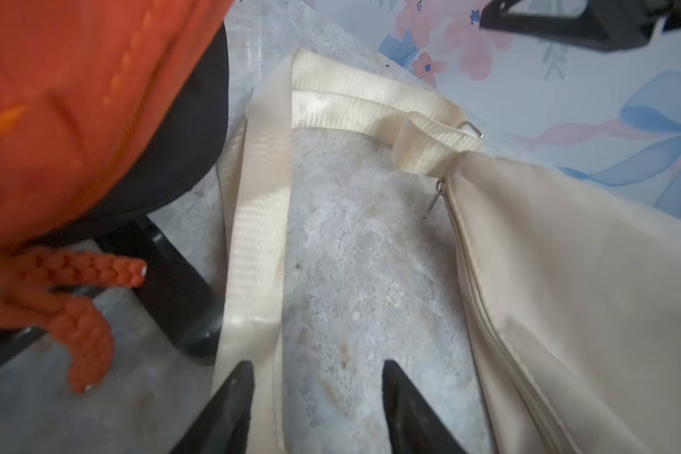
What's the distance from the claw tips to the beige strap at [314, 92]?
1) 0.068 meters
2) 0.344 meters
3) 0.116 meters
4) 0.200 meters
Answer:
4
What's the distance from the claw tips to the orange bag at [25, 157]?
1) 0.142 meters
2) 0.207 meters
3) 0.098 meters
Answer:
3
